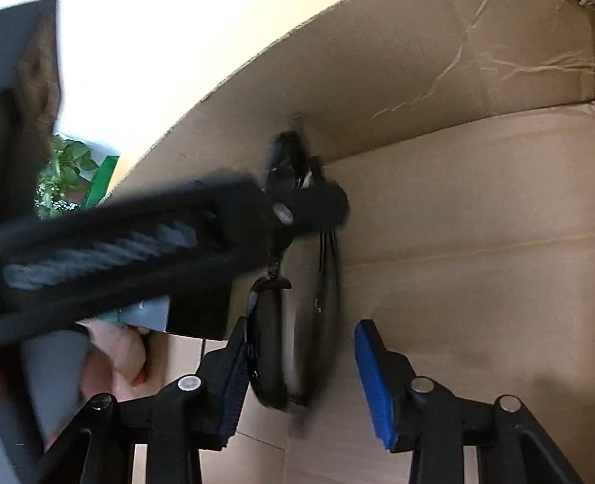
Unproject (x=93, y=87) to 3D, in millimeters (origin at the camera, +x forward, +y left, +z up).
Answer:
(700, 637, 482)

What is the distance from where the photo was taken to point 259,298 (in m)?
0.110

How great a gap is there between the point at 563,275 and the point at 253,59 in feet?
0.439

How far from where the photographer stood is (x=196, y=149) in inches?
6.52

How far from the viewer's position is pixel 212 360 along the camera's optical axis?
0.296 feet

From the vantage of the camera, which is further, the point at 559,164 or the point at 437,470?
the point at 559,164

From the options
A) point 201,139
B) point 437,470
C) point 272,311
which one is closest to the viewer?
point 437,470

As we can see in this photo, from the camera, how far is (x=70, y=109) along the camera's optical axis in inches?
30.23

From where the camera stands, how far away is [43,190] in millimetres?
864

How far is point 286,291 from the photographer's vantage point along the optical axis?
0.374ft

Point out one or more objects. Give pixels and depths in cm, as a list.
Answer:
- green plant [61, 180]: 88.9 cm

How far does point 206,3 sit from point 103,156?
804mm

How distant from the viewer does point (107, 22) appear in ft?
1.645

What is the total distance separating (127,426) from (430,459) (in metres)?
0.074

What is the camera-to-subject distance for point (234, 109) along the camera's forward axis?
0.135 m

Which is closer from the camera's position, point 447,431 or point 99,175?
point 447,431

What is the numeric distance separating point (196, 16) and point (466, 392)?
31.24 inches

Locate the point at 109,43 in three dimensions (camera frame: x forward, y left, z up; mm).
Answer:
(567, 504, 529)
